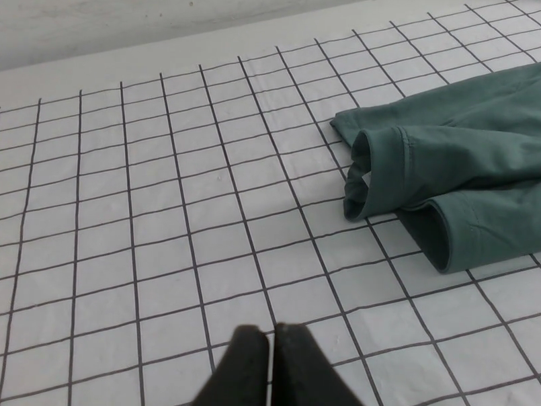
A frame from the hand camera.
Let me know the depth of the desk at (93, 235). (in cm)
52.1
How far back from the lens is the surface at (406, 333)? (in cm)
40.6
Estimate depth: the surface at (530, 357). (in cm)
38.1
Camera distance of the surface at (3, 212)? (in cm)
56.1
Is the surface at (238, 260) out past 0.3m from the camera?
yes
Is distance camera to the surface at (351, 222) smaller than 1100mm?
yes
